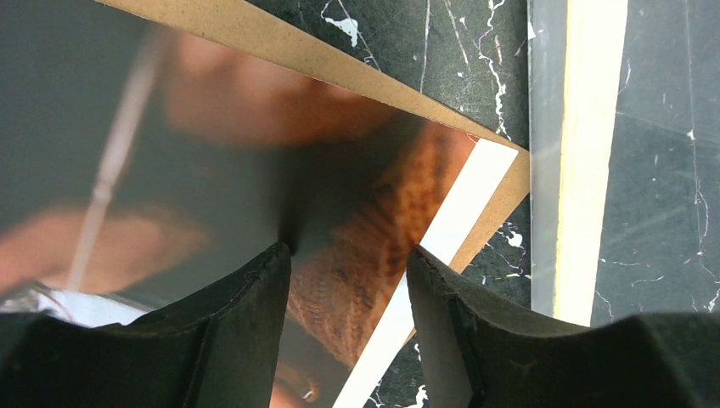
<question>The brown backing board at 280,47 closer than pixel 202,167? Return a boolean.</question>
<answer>true</answer>
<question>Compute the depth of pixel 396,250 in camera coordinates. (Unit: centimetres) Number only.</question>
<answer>15.1</answer>
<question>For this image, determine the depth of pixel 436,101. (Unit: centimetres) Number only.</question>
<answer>12.3</answer>
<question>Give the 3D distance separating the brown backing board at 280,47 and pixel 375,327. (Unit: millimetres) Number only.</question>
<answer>127</answer>
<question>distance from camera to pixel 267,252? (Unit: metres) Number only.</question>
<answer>0.130</answer>
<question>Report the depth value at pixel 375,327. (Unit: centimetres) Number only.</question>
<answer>17.4</answer>
